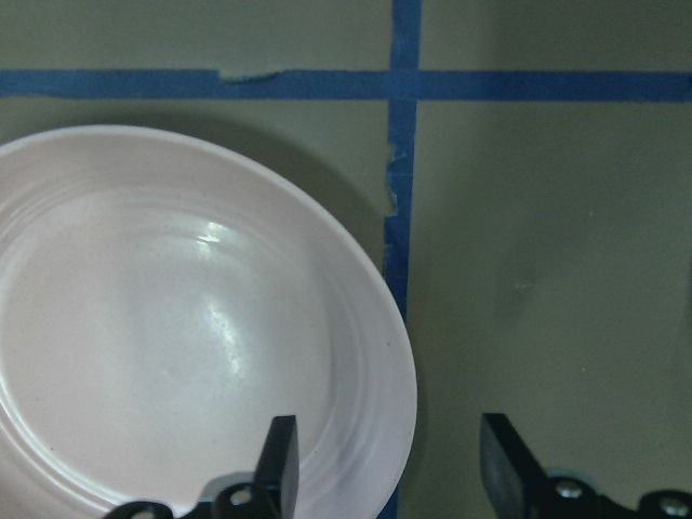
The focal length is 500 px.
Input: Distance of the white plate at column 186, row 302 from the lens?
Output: roughly 19.9 centimetres
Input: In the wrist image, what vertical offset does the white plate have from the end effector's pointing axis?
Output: up: 3.7 centimetres
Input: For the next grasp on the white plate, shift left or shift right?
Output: left
